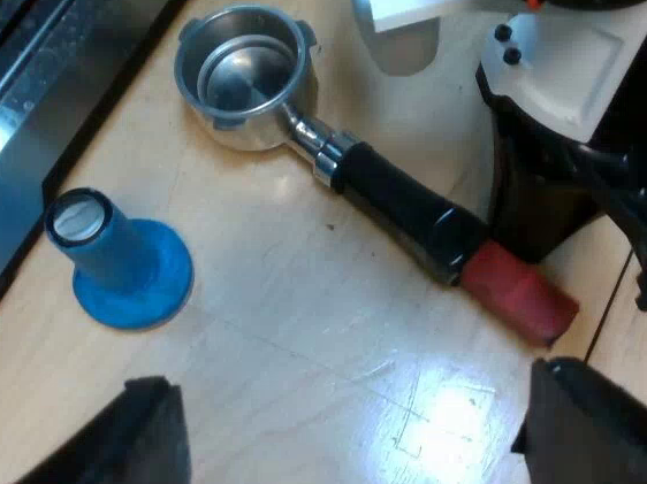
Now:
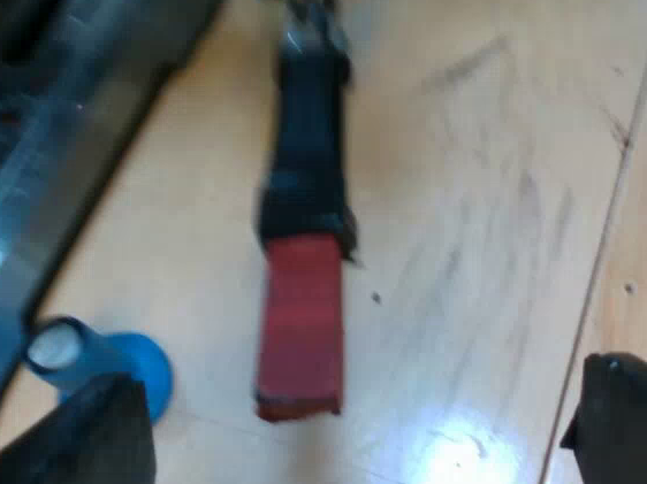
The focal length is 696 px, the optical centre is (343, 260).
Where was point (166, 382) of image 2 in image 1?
[186, 276]
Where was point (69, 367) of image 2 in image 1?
[93, 243]
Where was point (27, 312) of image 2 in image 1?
[50, 186]
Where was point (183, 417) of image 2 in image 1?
[198, 315]
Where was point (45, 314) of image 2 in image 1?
[70, 188]
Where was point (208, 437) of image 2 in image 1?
[222, 338]
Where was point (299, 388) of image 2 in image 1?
moved
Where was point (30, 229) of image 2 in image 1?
[61, 96]
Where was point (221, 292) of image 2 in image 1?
[251, 193]
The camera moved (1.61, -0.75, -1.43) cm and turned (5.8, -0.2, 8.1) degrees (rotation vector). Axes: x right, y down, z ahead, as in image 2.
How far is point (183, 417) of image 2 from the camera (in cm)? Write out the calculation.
Match in image 1: (198, 315)
Lens distortion: small
Without the rotation = (198, 315) rotated by (-5.8, 0.2, -8.1) degrees = (213, 407)
Disparity in x = 213 − 183 = 30 px
Pixels from centre = 213 − 343 = -130 px
Depth = (focal length × move right − pixels from centre × move ahead) / disparity = (696 × 1.61 − (-130) × (-1.43)) / 30 = (1120.56 − 185.9) / 30 = 934.66 / 30 = 31.2 cm
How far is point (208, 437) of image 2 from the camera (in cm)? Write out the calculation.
Match in image 1: (222, 338)
Lens distortion: small
Without the rotation = (222, 338) rotated by (-5.8, 0.2, -8.1) degrees = (240, 427)
Disparity in x = 240 − 208 = 32 px
Pixels from centre = 240 − 343 = -103 px
Depth = (focal length × move right − pixels from centre × move ahead) / disparity = (696 × 1.61 − (-103) × (-1.43)) / 32 = (1120.56 − 147.29) / 32 = 973.27 / 32 = 30.4 cm
